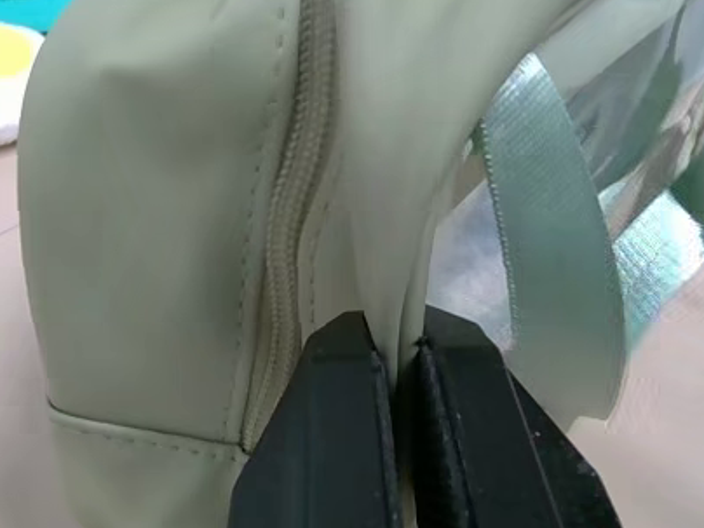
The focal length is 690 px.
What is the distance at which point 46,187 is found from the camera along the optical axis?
11.0cm

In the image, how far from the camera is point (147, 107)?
101mm

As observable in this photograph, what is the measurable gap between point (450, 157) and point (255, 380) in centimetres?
5.2

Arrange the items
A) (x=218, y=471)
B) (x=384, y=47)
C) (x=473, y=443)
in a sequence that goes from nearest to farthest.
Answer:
(x=473, y=443) < (x=384, y=47) < (x=218, y=471)

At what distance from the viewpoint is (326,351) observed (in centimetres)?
8.3

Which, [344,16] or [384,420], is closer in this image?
[384,420]

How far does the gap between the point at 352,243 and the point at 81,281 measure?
4.9 cm

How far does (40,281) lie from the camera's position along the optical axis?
117mm

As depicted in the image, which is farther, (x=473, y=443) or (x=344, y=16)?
(x=344, y=16)

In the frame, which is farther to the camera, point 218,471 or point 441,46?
point 218,471

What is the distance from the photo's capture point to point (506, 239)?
0.103 metres

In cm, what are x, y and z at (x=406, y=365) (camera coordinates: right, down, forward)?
(0.7, 1.3, 9.0)

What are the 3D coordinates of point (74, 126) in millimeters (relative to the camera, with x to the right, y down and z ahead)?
(-43, -21, 105)

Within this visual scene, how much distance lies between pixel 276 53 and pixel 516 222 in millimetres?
42

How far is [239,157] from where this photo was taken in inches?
4.00

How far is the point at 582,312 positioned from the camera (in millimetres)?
113

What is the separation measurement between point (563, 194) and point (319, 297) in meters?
0.039

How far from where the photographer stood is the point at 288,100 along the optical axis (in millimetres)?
98

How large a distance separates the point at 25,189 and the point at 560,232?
0.282ft

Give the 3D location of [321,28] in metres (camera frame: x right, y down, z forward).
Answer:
(-0.004, -0.032, 0.095)

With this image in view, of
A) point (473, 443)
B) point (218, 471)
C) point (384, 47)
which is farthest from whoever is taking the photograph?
point (218, 471)

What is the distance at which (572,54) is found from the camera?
107mm
